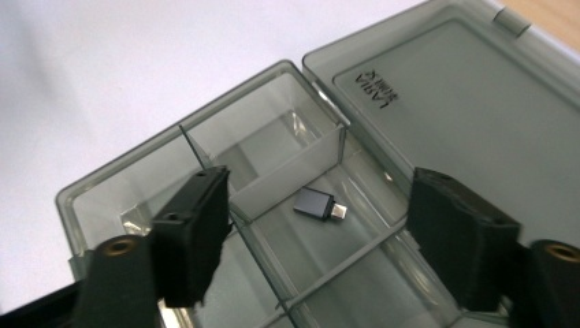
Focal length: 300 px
**If the lid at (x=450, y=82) were slid straight up to the top edge of the photo, would it still be in the right half?**
yes

**Because of the lid, which side of the frame is the safe lane, left or right?**
left

